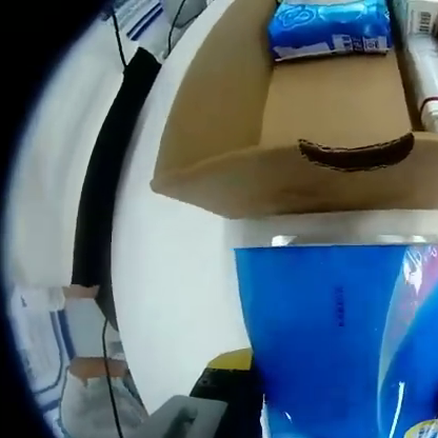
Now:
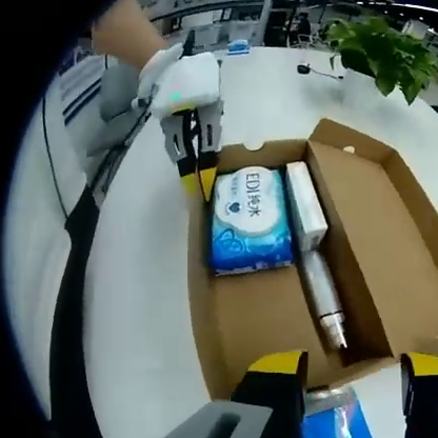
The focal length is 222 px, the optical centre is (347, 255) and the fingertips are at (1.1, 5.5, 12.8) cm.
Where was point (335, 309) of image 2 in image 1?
out of view
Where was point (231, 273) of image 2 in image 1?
[298, 55]
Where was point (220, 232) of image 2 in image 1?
[287, 8]
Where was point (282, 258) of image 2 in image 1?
[374, 31]
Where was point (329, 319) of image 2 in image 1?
out of view
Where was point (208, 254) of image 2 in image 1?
[266, 27]
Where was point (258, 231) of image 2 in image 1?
[341, 1]
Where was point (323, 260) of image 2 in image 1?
[436, 43]
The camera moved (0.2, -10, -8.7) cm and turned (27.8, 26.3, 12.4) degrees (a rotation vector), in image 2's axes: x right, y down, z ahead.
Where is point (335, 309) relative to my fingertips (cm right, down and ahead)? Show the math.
Same point in image 1: out of view, so can't triangulate
Depth by eye ≈ 23.4 cm
Right of the camera = (x - centre x) × depth / focal length = (335 - 347) × 23.4 / 222 = -1.3 cm
Down from the camera = (y - centre y) × depth / focal length = (309 - 255) × 23.4 / 222 = 5.7 cm
Offset = (right, down, depth) - fingertips = (-1.3, 5.7, 23.4) - (1.1, 5.5, 12.8) = (-2.4, 0.2, 10.6) cm
Between the fingers? no
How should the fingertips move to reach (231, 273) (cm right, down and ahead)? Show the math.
Same point in image 1: (298, 55)
Lens distortion: too large to triangulate
Depth by eye ≈ 23.2 cm
Right of the camera ≈ -13.6 cm
Down from the camera ≈ 2.1 cm
Offset = (right, down, depth) - fingertips = (-13.6, 2.1, 23.2) - (1.1, 5.5, 12.8) = (-14.7, -3.4, 10.4) cm
Between the fingers? no
